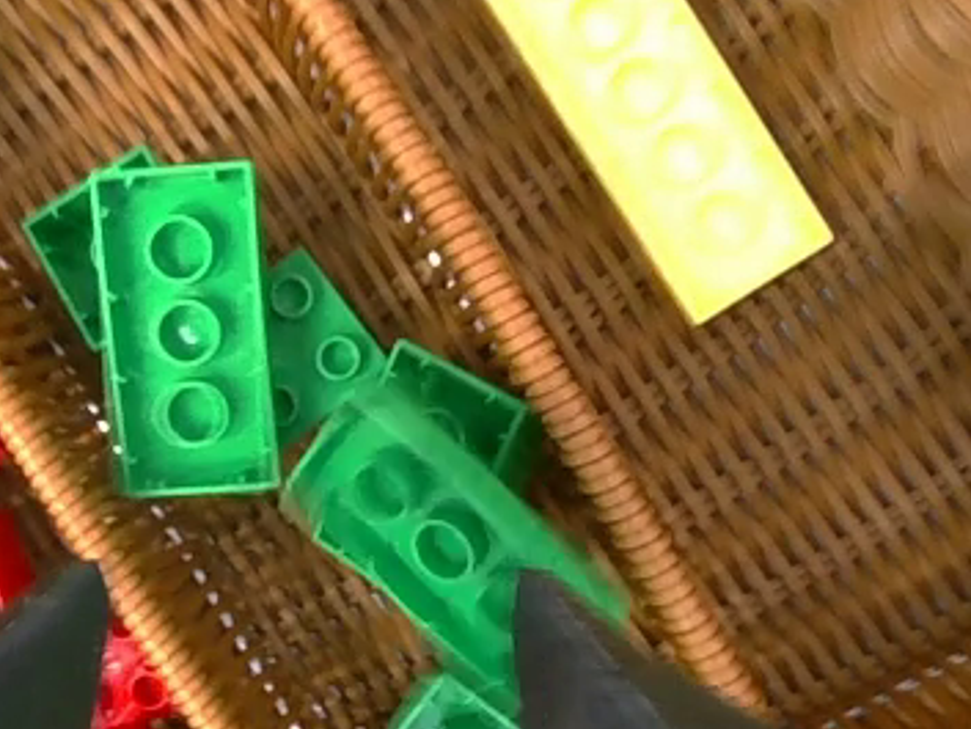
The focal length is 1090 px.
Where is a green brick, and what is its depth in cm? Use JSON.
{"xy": [177, 243], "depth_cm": 21.3}
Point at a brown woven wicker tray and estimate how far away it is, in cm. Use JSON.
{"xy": [892, 493], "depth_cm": 23.2}
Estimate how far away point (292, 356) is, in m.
0.227
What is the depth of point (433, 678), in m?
0.232
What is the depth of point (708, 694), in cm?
9.8
